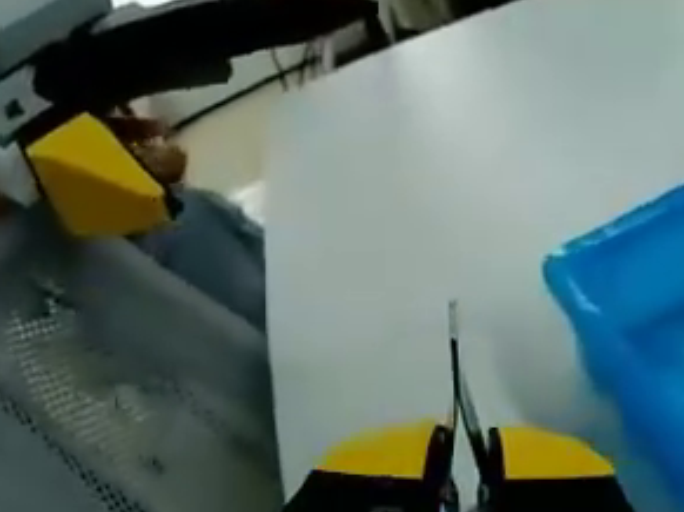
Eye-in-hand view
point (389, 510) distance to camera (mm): 73
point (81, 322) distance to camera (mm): 218
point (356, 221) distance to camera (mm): 344
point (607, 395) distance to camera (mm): 165
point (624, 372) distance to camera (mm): 123
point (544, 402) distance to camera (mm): 178
